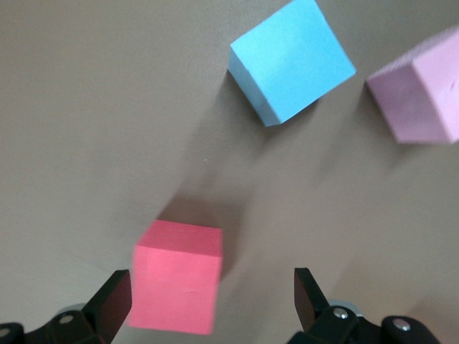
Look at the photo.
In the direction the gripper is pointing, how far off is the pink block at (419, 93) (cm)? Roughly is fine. 4
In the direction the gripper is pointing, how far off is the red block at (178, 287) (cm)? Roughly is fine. 3
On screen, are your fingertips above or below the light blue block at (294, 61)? below
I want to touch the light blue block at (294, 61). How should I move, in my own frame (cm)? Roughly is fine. right 5; up 13; forward 3
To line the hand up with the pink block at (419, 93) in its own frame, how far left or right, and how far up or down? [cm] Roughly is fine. right 14; up 11
